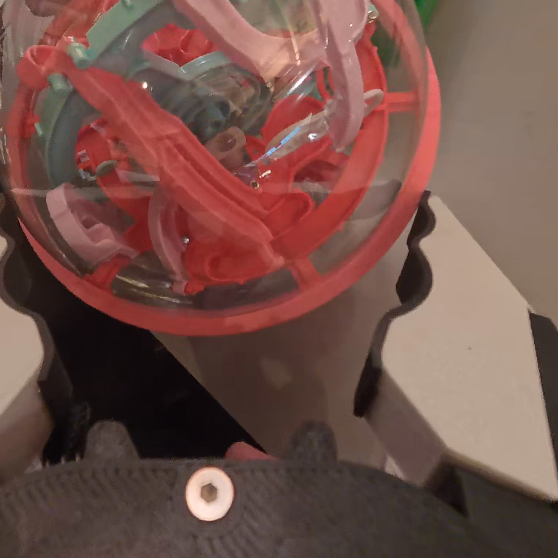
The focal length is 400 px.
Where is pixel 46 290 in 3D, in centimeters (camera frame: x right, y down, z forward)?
(-14.9, 0.6, 23.7)

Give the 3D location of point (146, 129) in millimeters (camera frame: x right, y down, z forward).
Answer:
(-32, -36, 87)

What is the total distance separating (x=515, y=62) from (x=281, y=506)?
0.29 m

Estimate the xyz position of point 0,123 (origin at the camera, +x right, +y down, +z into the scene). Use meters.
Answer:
(-0.078, -0.044, 0.096)

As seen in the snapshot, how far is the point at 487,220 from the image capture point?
216mm

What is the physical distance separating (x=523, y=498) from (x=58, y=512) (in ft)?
0.20

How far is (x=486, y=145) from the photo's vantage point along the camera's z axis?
9.17 inches

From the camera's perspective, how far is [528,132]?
23.2 cm

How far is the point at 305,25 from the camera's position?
0.09 m

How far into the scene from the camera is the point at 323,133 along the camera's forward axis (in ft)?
0.33

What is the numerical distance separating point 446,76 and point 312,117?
206mm

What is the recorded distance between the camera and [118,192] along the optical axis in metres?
0.10

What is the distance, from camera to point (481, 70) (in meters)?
0.25

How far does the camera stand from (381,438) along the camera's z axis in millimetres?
81

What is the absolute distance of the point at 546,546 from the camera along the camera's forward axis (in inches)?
2.37
